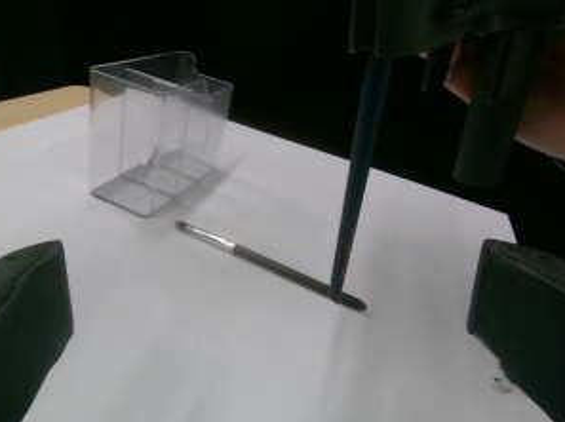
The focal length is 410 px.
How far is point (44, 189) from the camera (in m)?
0.328
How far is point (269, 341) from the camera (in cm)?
24.3
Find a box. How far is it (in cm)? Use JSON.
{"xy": [158, 128], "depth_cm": 28.4}
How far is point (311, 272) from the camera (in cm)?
30.6
